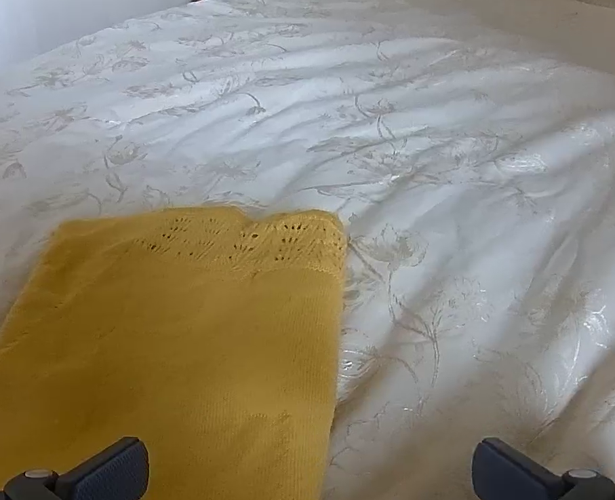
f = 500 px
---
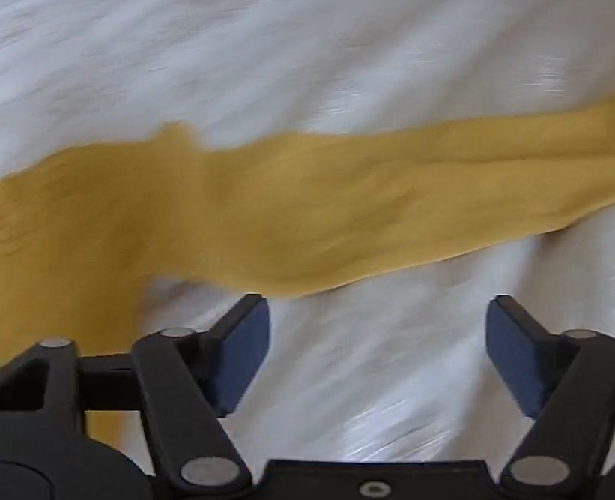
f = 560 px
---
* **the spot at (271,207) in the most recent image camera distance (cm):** 33.2
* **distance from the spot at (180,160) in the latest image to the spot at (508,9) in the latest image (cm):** 28.2
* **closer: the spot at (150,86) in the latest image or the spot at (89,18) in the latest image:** spot at (150,86) in the latest image
